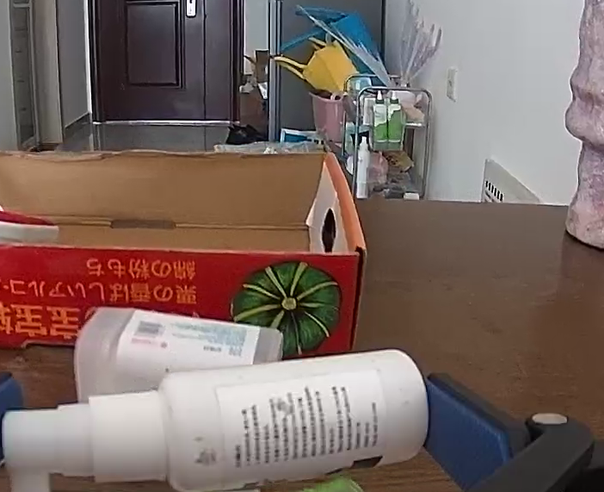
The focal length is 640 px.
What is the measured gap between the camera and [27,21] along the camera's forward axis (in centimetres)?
352.1

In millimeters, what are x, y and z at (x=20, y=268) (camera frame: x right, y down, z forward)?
(-153, 13, 326)

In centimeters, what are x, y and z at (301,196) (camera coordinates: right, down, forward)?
(0.0, -4.2, 55.1)

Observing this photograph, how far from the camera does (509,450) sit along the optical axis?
0.10 meters

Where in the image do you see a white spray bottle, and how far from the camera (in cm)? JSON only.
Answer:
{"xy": [298, 417], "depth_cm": 12.5}

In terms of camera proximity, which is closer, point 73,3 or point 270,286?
point 270,286

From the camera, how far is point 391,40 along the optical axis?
270.4 centimetres

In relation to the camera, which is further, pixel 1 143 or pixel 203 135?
pixel 203 135

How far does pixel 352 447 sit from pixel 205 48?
4727 millimetres

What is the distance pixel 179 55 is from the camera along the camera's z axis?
4.56 meters

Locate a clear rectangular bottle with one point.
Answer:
(177,344)

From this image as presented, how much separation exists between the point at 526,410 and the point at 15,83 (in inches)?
144.09

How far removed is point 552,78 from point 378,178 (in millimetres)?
963

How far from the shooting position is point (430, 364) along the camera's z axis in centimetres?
36.5

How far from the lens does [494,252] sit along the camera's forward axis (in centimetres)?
54.1

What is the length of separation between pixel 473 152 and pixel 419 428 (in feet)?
5.30

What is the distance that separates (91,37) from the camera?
4457 mm

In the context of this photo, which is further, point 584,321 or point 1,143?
point 1,143

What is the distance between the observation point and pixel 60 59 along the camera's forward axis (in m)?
3.83
